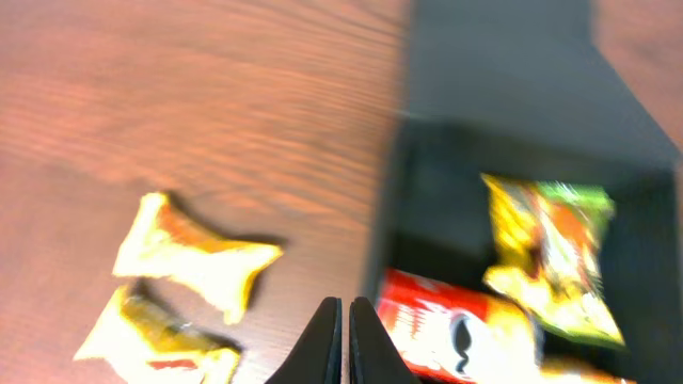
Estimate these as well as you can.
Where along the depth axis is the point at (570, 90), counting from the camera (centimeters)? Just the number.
33.3
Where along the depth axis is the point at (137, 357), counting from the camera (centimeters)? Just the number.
24.2
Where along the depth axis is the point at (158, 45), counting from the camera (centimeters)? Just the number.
34.3
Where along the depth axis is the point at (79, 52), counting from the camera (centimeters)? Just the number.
33.9
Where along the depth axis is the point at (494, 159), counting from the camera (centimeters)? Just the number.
27.2
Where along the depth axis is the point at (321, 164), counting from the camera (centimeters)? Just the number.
31.5
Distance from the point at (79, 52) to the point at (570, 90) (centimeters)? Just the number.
48.3
